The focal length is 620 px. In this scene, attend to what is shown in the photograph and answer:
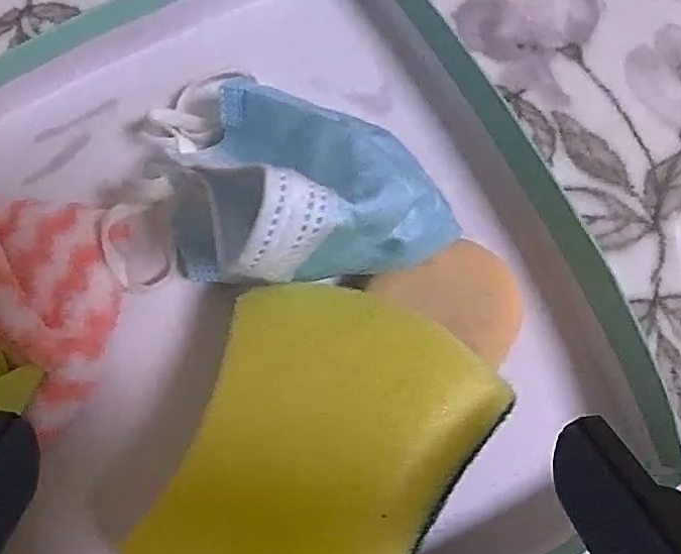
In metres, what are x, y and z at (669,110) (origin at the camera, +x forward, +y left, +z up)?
(0.211, -0.129, 0.062)

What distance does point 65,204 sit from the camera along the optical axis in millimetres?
208

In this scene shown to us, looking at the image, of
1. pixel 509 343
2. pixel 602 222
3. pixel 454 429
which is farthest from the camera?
pixel 602 222

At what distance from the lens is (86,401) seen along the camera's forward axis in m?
0.186

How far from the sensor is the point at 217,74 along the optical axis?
220 mm

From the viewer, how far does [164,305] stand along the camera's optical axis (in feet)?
0.642

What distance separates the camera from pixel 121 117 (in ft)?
0.715

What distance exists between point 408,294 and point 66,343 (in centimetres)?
10.2

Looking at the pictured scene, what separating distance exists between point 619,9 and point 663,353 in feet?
0.474

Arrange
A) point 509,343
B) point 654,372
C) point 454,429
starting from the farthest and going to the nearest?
point 509,343
point 654,372
point 454,429

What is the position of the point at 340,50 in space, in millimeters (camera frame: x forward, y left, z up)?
(222, -1, 85)

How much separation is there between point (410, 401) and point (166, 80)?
16.1cm

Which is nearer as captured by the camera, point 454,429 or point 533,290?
point 454,429

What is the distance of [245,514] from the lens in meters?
0.129

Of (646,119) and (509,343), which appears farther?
(646,119)

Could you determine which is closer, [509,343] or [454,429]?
[454,429]

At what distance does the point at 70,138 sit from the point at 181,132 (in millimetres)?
46

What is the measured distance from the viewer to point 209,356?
0.621ft

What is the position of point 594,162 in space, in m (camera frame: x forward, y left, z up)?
(0.206, -0.091, 0.039)

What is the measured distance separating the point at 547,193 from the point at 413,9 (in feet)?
0.269

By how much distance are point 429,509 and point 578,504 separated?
34 millimetres

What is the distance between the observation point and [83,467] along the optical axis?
0.180 m

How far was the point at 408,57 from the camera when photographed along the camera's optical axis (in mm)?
217
